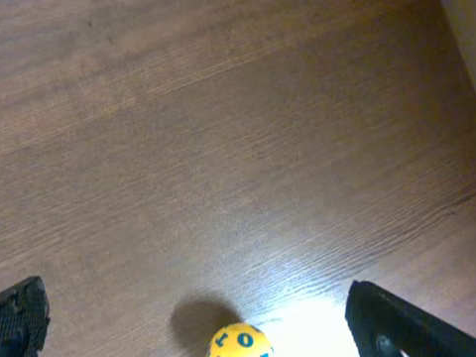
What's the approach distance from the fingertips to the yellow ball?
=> ~5.4 inches
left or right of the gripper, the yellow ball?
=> right
